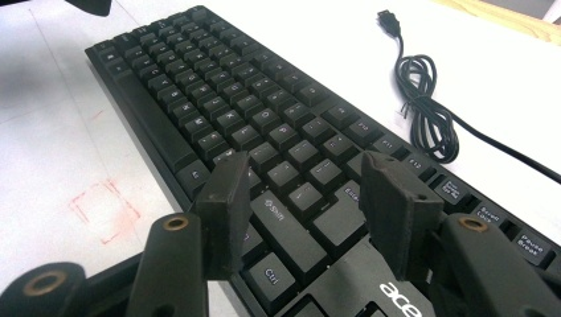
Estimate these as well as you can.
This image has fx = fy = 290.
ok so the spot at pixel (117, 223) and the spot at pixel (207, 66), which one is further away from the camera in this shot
The spot at pixel (207, 66) is farther.

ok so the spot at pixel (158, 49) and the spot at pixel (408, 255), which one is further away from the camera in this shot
The spot at pixel (158, 49) is farther.

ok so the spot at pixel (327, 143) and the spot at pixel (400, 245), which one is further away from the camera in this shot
The spot at pixel (327, 143) is farther.

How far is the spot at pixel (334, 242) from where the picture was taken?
Around 13.4cm.

